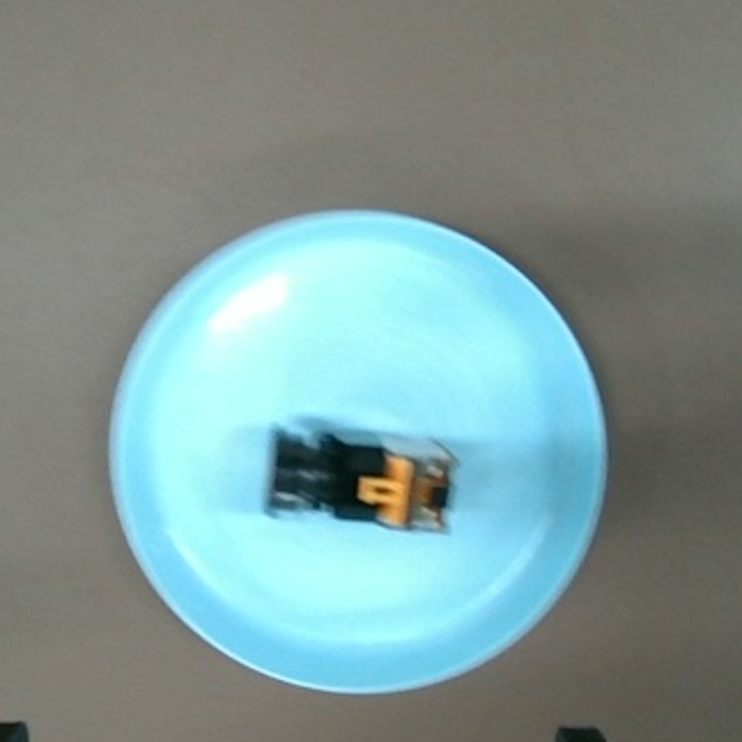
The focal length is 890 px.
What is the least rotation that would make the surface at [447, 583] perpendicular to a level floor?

86°

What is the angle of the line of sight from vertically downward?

7°

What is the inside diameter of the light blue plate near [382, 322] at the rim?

0.18 m

